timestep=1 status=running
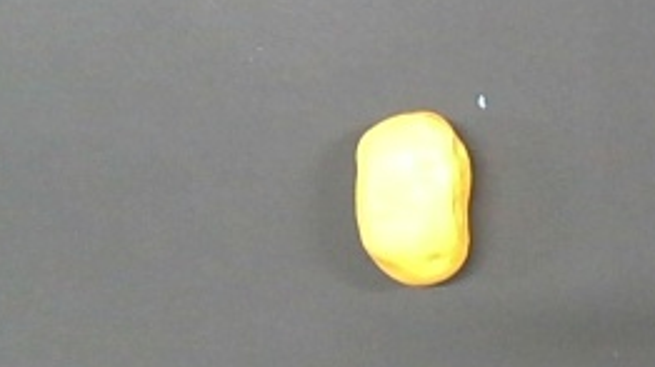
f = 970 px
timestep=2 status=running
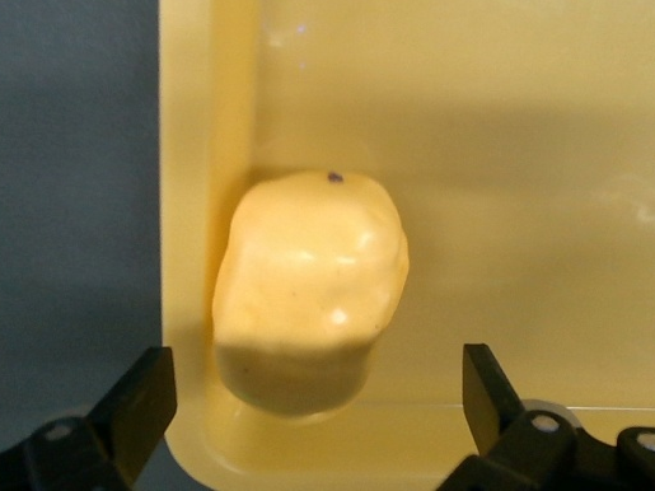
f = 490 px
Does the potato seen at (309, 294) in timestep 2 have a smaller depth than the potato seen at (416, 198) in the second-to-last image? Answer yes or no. Yes.
